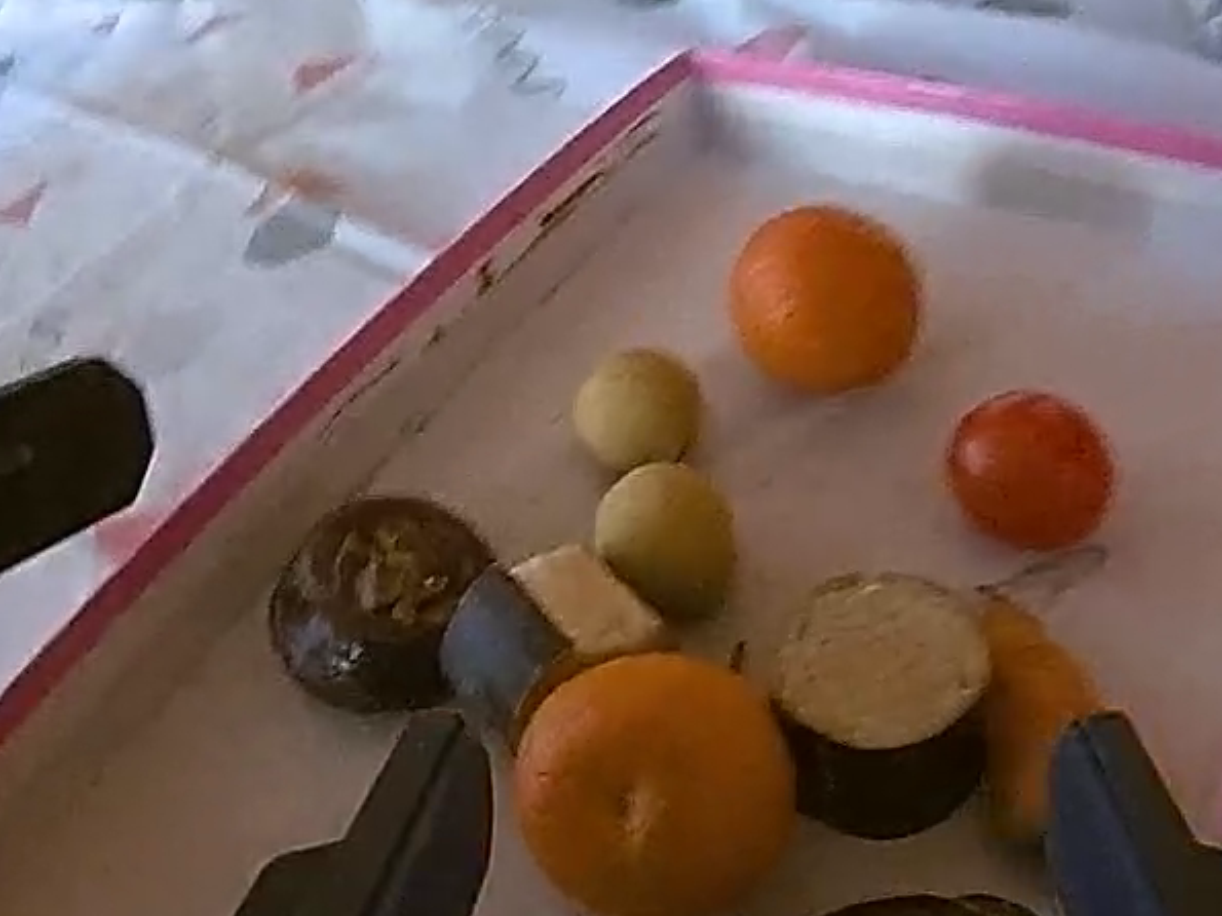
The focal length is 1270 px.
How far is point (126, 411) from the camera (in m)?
0.13
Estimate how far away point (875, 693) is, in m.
0.18
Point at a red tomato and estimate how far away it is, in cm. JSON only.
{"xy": [1025, 461], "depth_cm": 21.9}
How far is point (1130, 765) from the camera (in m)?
0.10
